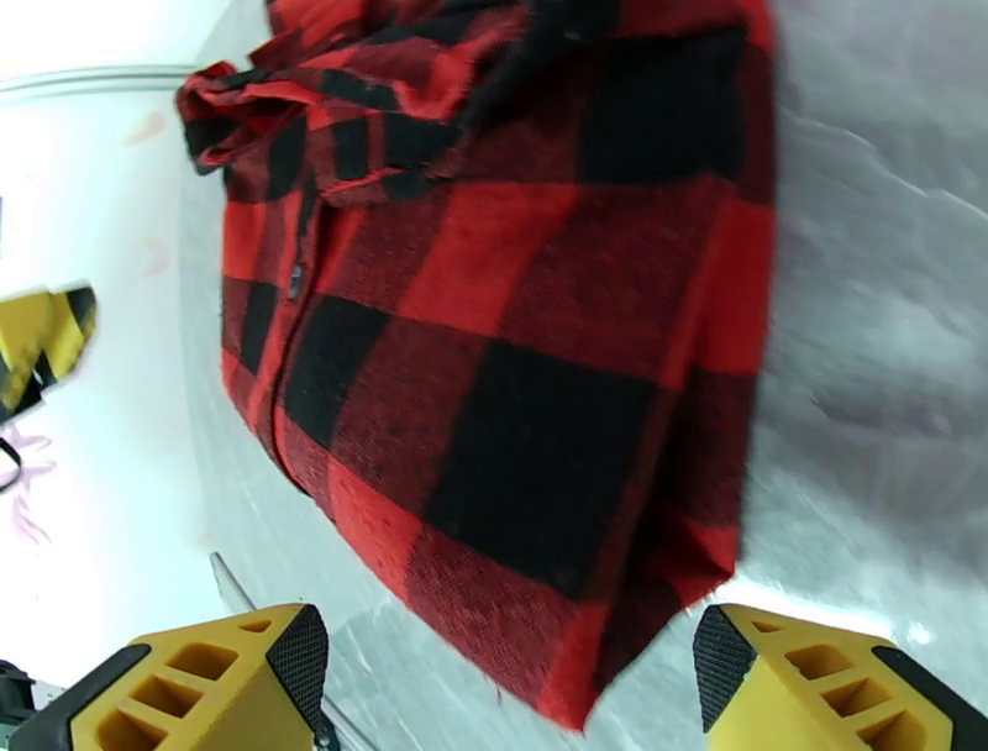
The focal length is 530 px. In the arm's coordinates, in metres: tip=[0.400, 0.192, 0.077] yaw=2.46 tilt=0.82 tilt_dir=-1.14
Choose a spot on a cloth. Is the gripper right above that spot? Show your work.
Cloth: at (499, 225)
Going straight down, the gripper lands at: (530, 630)
Offset right in the picture ≈ -0.034 m
Offset up in the picture ≈ 0.080 m
Picture right, in the arm's axes = (cos(yaw), sin(yaw)) = (cos(2.46), sin(2.46)) = (-0.777, 0.630)
Picture up, in the arm's axes = (-sin(yaw), cos(yaw)) = (-0.630, -0.777)
Move = offset right × picture right + offset up × picture up = -0.034 × (-0.777, 0.630) + 0.080 × (-0.630, -0.777) = (-0.024, -0.084) m
New position = tip + move = (0.400, 0.192) + (-0.024, -0.084) = (0.376, 0.108) m
Distance to move = √((-0.024)² + (-0.084)²) = 0.087 m
Lined up (within 0.02 m)? 0.087 ≥ 0.02, so no
